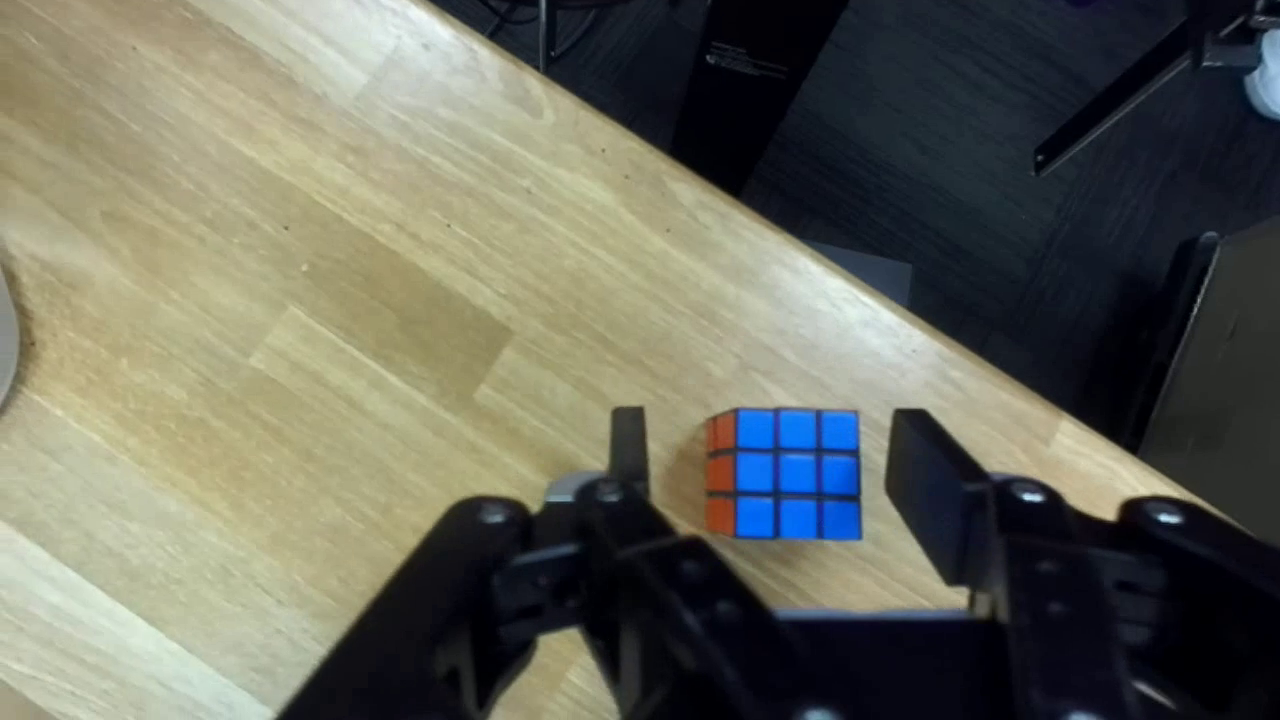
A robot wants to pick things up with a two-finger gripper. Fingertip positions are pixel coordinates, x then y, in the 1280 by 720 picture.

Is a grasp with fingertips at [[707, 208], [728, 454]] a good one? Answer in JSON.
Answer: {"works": false, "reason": "finger_hits_object"}

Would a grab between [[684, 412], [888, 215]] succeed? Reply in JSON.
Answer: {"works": false, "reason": "slips"}

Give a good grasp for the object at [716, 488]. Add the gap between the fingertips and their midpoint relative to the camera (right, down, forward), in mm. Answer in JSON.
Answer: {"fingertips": [[750, 354], [768, 603]], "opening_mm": 62, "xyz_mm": [30, 28, 184]}

